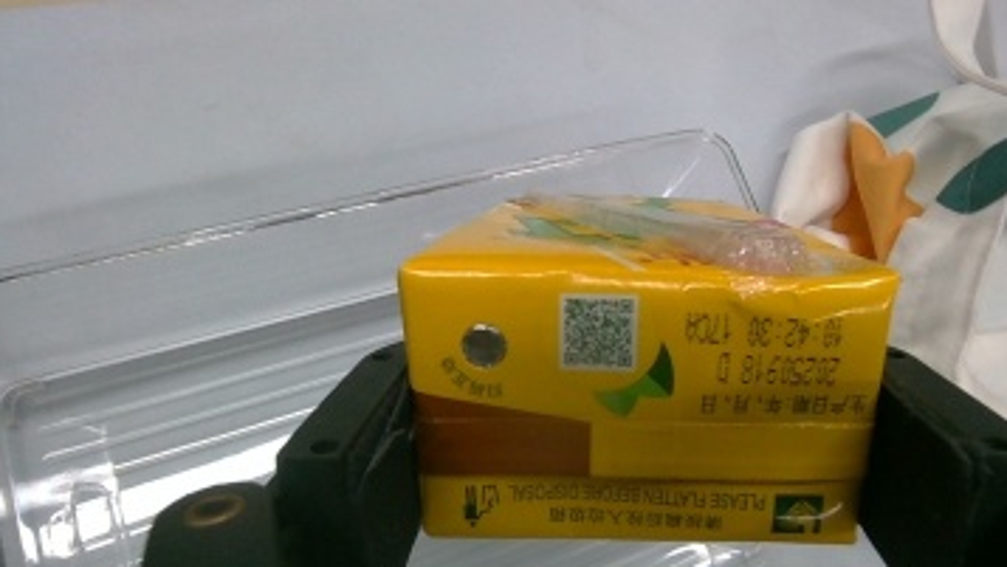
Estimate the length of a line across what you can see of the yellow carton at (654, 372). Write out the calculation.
Physical size ≈ 6.1 cm
Edge pixels: (411, 368), (879, 376)
Size in pixels = √((879 - 411)² + (376 - 368)²) = 468 px
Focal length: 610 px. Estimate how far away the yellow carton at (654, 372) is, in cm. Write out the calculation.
Depth = focal length × physical size / size in pixels = 610 × 6.1 / 468 = 8.0 cm
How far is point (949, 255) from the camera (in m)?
0.222
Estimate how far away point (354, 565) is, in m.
0.070
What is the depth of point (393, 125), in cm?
26.8
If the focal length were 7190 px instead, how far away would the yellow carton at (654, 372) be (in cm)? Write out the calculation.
Depth = focal length × physical size / size in pixels = 7190 × 6.1 / 468 = 93.7 cm
